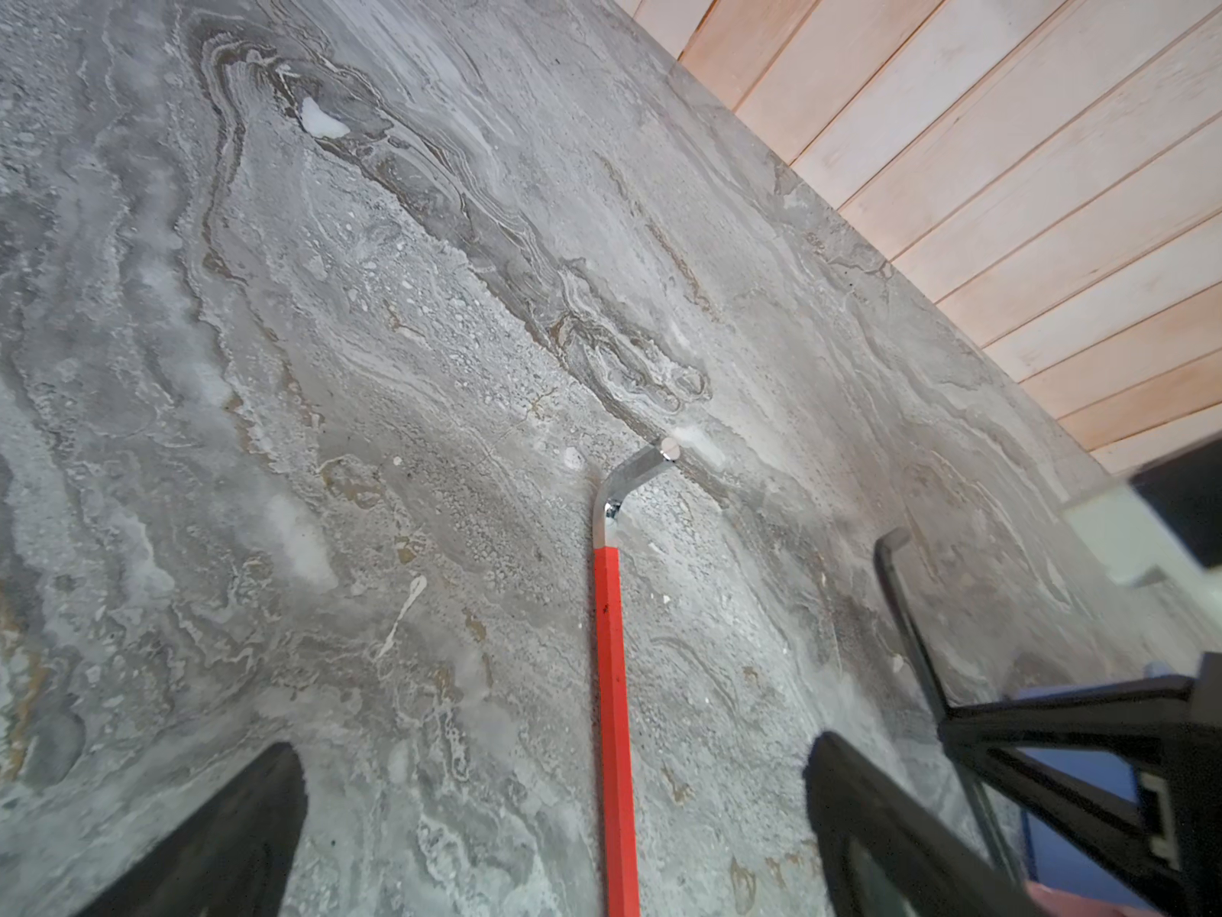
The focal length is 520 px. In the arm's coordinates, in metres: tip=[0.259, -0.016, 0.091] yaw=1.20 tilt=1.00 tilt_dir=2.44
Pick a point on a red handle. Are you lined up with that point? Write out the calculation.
Red handle: at (621, 851)
Going straight down, the gripper lands at: (427, 759)
Error right in the picture ≈ 0.065 m
Error up in the picture ≈ -0.027 m
Picture right, in the arm's axes = (cos(yaw), sin(yaw)) = (cos(1.20), sin(1.20)) = (0.362, 0.932)
Picture up, in the arm's axes = (-sin(yaw), cos(yaw)) = (-0.932, 0.362)
Move = error right × picture right + error up × picture up = 0.065 × (0.362, 0.932) + (-0.027) × (-0.932, 0.362) = (0.049, 0.051) m
Target = tip + move = (0.259, -0.016) + (0.049, 0.051) = (0.308, 0.035) m
Distance to move = √(0.049² + 0.051²) = 0.071 m
Lined up (within 0.02 m)? 0.071 ≥ 0.02, so no
